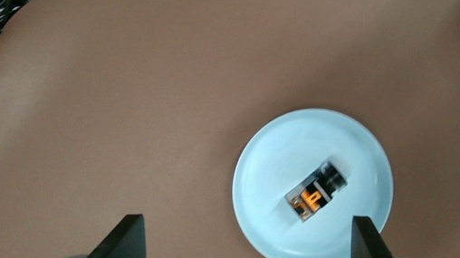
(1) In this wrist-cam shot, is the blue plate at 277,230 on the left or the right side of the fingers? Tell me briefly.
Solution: To bring the tool in line with the blue plate at 277,230, nudge it right.
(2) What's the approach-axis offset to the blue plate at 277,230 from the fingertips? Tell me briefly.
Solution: To be level with the blue plate at 277,230, the gripper must still advance 23.8 centimeters.
